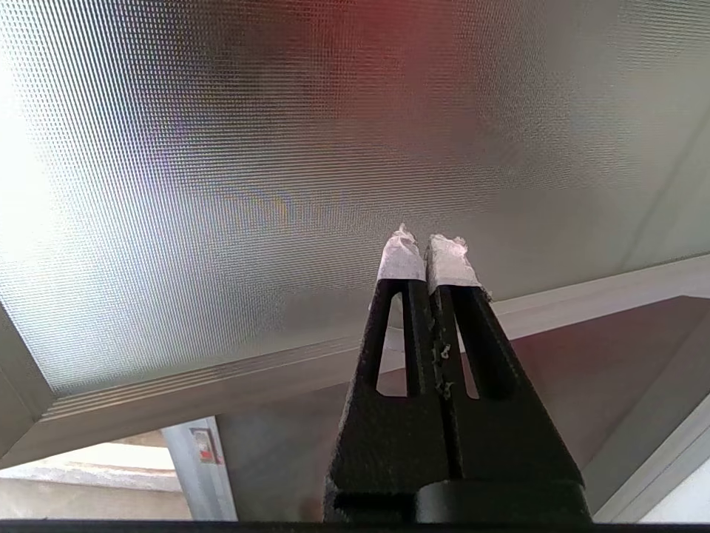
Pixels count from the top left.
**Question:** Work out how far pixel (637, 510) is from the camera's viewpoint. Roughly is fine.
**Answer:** That's 66 centimeters.

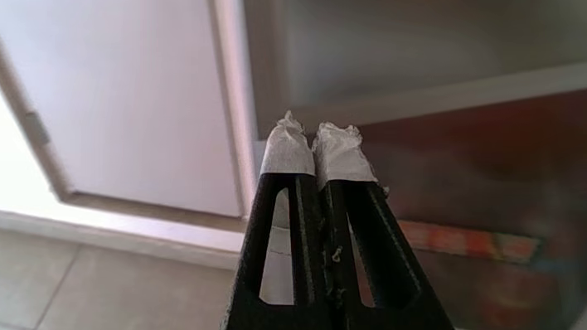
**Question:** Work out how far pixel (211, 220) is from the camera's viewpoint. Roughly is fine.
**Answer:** That's 141 centimeters.

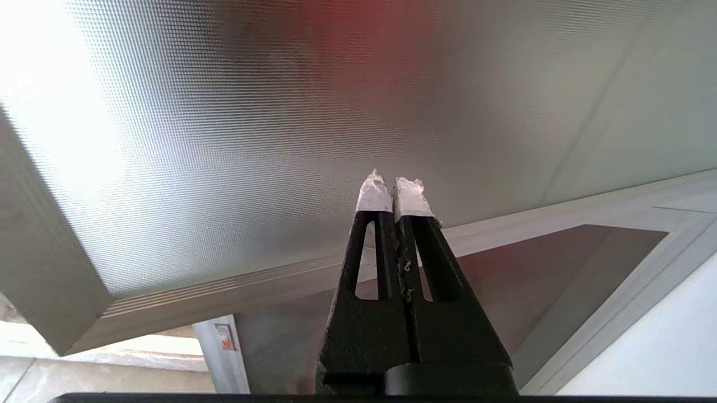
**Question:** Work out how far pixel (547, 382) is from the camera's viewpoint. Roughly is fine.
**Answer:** That's 68 centimeters.

